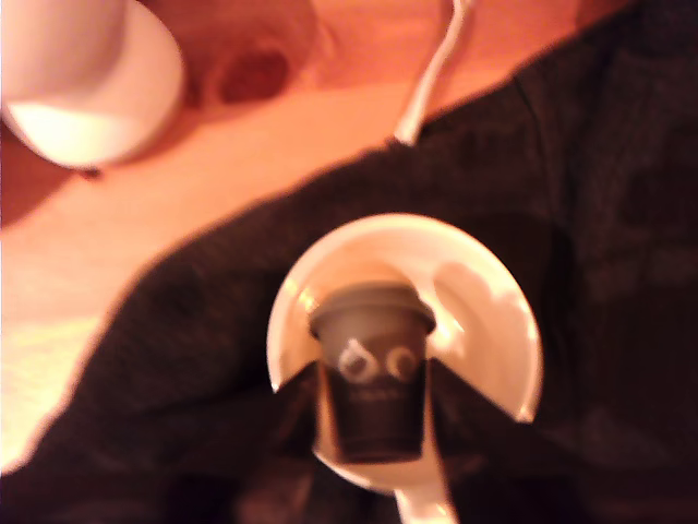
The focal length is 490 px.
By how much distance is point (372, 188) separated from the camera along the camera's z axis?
0.232 metres

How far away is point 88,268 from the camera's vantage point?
24.2 centimetres

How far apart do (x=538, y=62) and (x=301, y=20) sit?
0.124 metres

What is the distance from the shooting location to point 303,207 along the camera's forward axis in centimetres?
22.5

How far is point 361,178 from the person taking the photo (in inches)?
9.17

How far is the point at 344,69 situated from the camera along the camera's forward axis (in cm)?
25.8

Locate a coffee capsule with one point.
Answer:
(372,372)

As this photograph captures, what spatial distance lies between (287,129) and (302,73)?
1.24 inches

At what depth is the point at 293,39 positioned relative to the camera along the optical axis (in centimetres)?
26.2

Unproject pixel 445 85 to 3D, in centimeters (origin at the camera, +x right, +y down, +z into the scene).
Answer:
(5.0, -9.0, 25.4)

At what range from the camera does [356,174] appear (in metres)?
0.234

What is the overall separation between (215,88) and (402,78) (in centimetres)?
9.7

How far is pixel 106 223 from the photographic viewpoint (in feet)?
0.806

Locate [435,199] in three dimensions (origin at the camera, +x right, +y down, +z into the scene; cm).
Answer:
(4.2, -3.0, 23.5)

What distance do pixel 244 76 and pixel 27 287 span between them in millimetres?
149
